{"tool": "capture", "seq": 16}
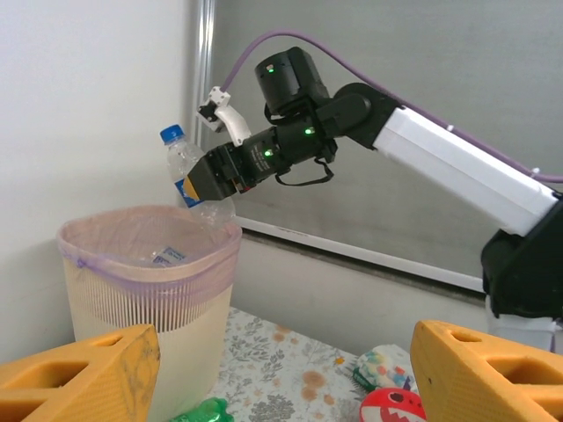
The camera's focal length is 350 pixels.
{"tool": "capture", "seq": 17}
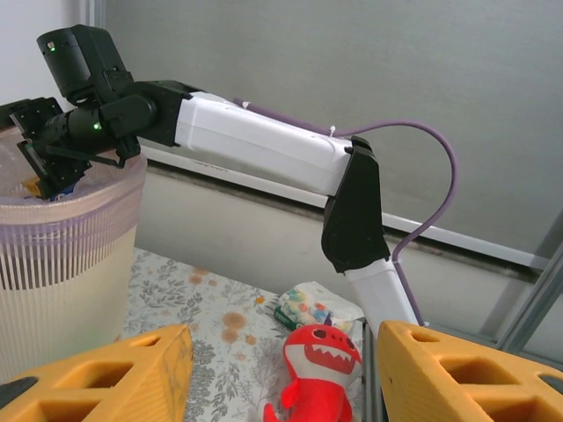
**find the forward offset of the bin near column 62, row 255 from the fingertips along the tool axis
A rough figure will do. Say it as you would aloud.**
twenty-four centimetres

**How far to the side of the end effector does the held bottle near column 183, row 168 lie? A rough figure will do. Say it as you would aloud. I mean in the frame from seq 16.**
fourteen centimetres left

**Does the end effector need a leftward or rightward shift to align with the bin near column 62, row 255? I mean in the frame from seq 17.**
left

